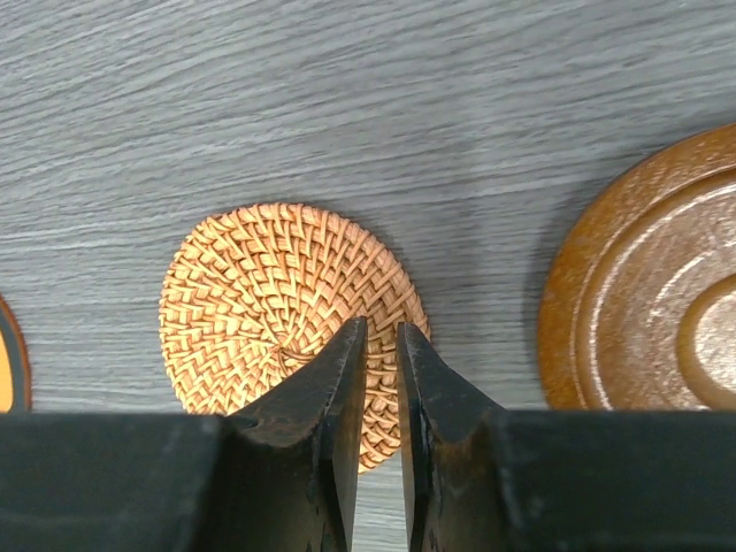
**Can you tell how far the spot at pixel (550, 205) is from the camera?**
It's about 13.6 cm away.

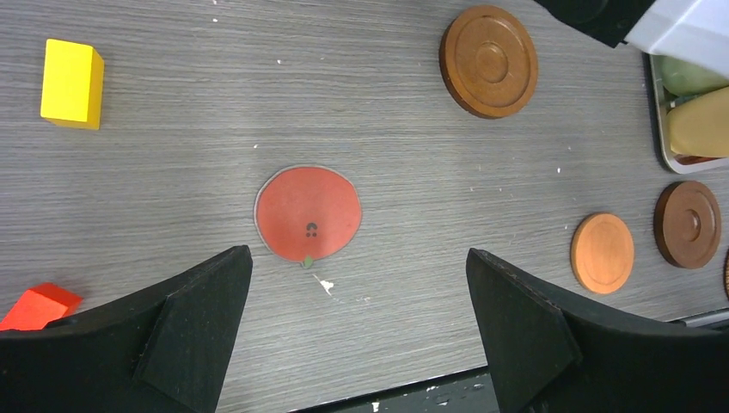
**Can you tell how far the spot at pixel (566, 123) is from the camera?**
It's about 40.3 cm away.

